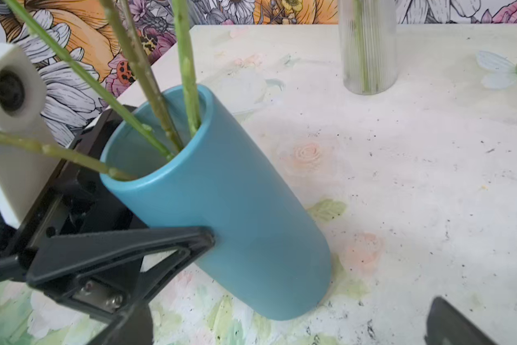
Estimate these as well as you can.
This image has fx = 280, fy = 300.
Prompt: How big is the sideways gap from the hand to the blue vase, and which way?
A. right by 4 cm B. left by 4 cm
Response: B

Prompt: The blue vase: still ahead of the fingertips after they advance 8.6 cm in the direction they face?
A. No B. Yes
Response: A

